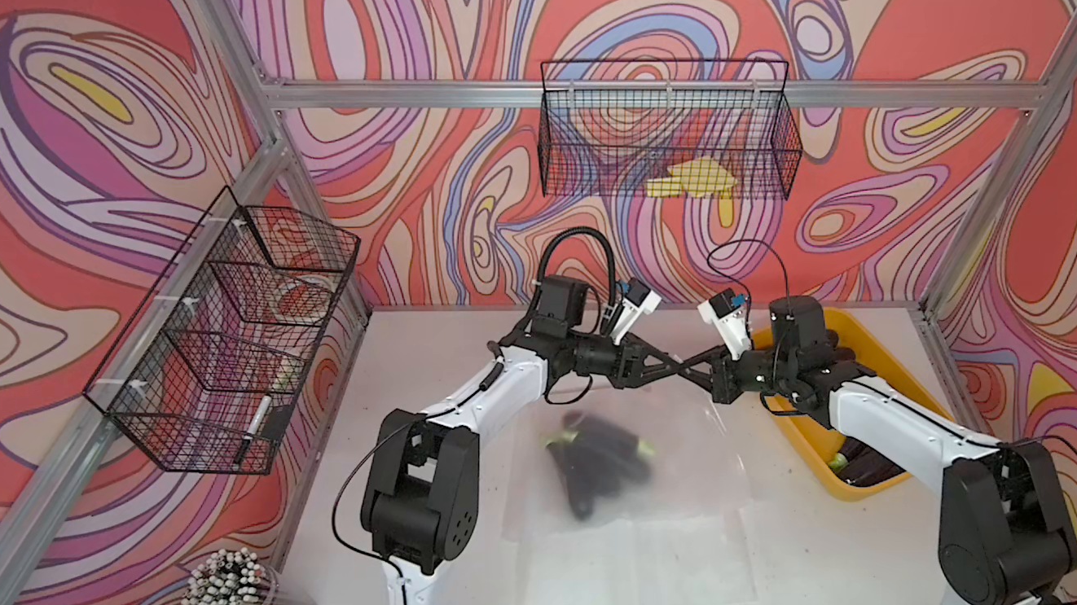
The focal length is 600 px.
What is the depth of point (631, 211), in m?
1.101
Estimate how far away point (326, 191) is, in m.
1.046
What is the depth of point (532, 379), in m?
0.684
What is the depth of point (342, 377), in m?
1.168
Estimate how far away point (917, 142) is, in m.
1.002
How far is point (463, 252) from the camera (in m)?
1.161
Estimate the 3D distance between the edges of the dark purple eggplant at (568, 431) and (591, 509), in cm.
12.7
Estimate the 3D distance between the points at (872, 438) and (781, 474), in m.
0.377
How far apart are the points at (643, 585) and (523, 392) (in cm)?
37.6
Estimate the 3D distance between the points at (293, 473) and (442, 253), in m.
0.478
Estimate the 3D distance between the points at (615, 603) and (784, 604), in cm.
24.3
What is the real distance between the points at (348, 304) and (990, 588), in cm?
116.4
